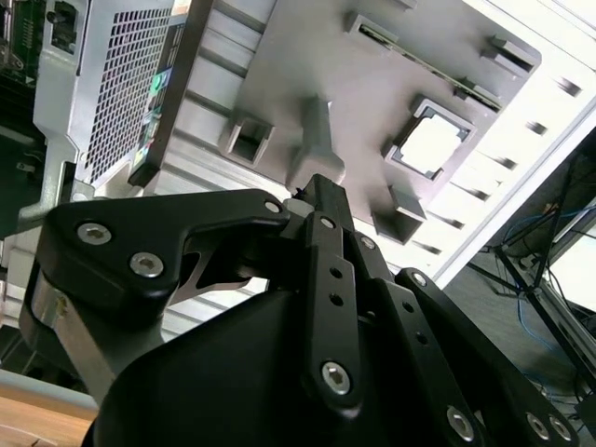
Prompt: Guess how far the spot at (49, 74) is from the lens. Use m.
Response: approx. 0.167 metres

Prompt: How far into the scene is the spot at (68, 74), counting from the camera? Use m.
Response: approx. 0.166 metres

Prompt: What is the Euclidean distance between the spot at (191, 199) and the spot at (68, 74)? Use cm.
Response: approx. 11.8 centimetres

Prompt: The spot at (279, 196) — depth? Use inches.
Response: approx. 15.4 inches

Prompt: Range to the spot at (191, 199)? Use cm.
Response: approx. 10.0 centimetres

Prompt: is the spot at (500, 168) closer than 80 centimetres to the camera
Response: yes

